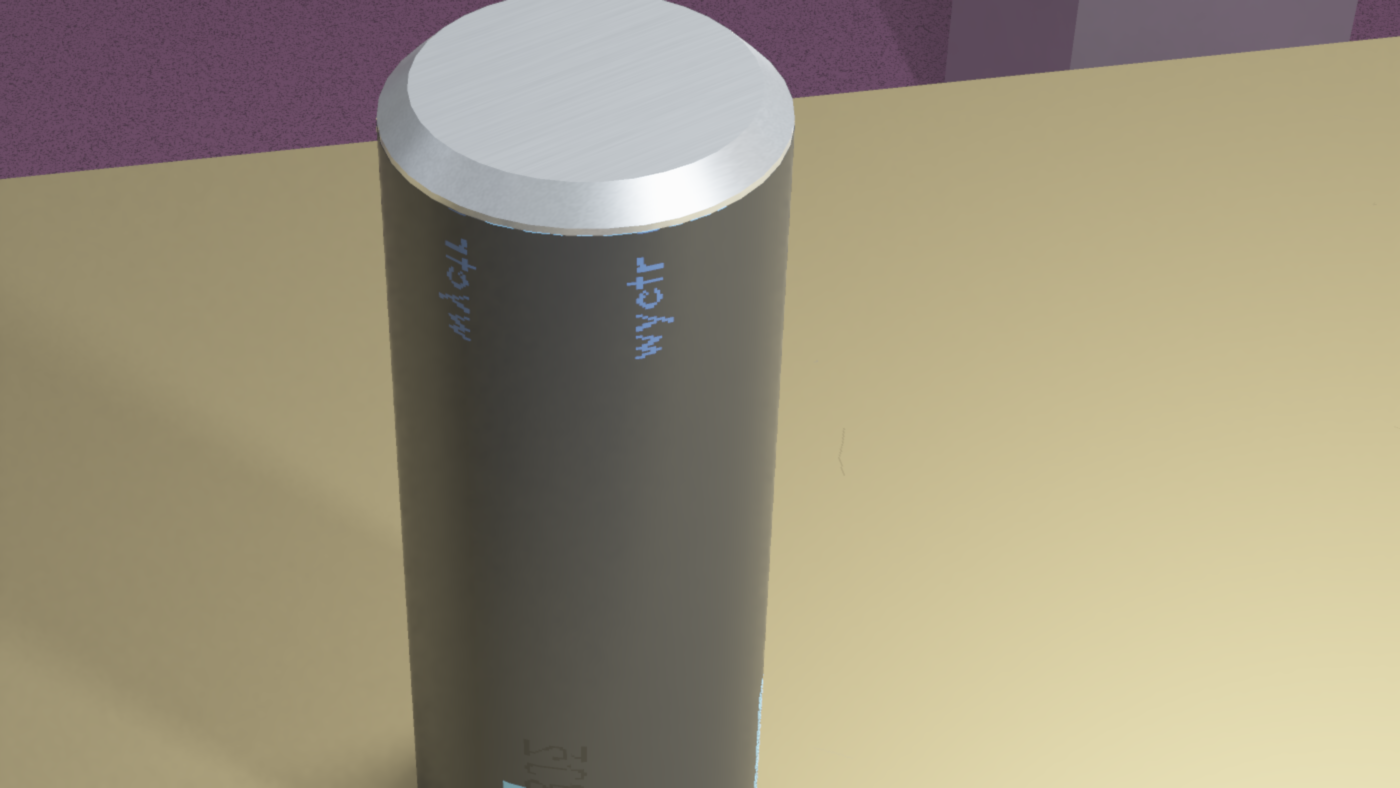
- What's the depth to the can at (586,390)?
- 326 mm
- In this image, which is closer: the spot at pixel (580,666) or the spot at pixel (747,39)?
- the spot at pixel (580,666)
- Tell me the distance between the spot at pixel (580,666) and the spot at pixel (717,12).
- 1959 mm
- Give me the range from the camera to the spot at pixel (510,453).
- 335 mm
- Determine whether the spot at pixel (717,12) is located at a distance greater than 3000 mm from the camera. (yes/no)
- no
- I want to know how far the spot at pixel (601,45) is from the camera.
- 335 mm
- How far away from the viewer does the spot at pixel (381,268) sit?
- 522 mm
